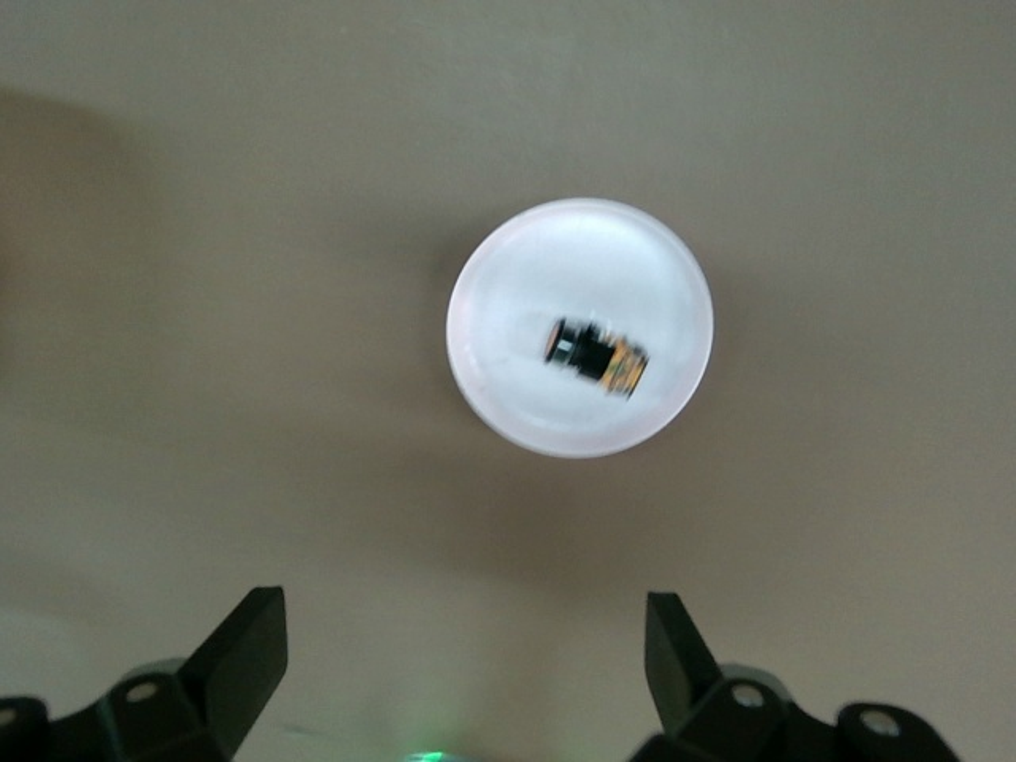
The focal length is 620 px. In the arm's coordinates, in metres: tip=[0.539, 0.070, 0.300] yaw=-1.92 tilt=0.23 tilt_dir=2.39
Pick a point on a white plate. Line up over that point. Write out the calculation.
White plate: pixel (597, 261)
Spot straight below the gripper: (529, 332)
Error right in the image ≈ 0.048 m
Error up in the image ≈ 0.053 m
Image right, in the arm's axes = (cos(yaw), sin(yaw)) = (cos(-1.92), sin(-1.92)) = (-0.342, -0.940)
Image up, in the arm's axes = (-sin(yaw), cos(yaw)) = (0.940, -0.342)
Move = error right * image right + error up * image up = 0.048 * (-0.342, -0.940) + 0.053 * (0.940, -0.342) = (0.033, -0.063) m
Goal = tip + move = (0.539, 0.070) + (0.033, -0.063) = (0.572, 0.007) m
Length of the move = sqrt(0.033^2 + (-0.063)^2) = 0.071 m
Lined up before moving (within 0.02 m)? 0.071 >= 0.02, so no
